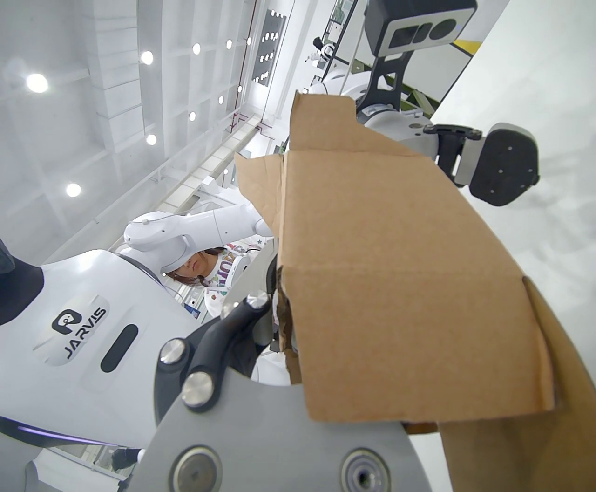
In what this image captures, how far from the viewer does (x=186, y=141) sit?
524.6 cm

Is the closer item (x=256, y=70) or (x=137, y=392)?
(x=137, y=392)

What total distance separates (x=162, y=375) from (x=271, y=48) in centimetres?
668.9

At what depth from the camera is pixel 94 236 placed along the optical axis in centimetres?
406.7

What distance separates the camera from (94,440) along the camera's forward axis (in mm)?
265

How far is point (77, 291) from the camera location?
1.012 feet

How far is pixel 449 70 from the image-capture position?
40.84 inches

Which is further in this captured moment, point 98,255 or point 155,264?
point 155,264

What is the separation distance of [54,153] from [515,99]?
5327 mm

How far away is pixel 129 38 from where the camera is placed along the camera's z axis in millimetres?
3436

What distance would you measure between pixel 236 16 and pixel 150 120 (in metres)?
2.968

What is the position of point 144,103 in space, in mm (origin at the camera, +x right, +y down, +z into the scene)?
(-2993, -2553, 4237)

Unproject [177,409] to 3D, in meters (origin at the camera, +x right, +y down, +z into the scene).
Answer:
(-0.029, 0.044, 0.051)

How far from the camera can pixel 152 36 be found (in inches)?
141.52

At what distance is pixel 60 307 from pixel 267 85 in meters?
6.573

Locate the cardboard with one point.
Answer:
(400, 290)

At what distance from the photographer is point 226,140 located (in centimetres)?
616.1
